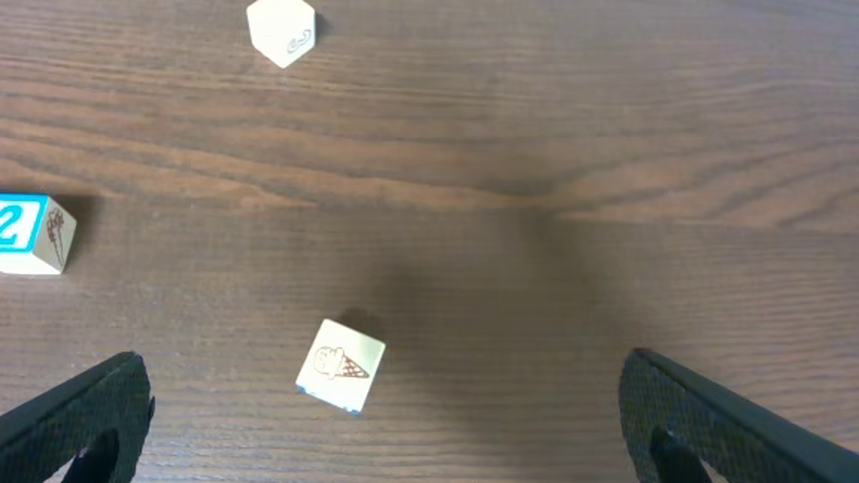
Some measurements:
Question: Project the fingertip-to-plain whitish cube at x=281, y=15 vector onto the approach axis: how long is it?
Answer: 24.0 cm.

Question: Project the fingertip-to-ice cream drawing at x=333, y=364 vector onto the approach axis: how long is it?
Answer: 9.0 cm.

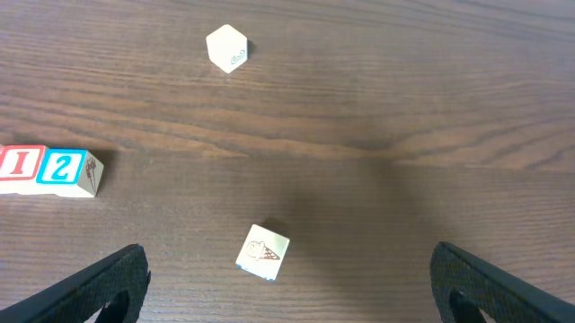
Question: Project the fingertip-to-plain whitish cube at x=226, y=41 vector onto the approach axis: how long is it?
Answer: 24.0 cm.

Question: Project the fingertip-to-ice cream drawing at x=258, y=251 vector onto the approach axis: how long is it?
Answer: 9.0 cm.

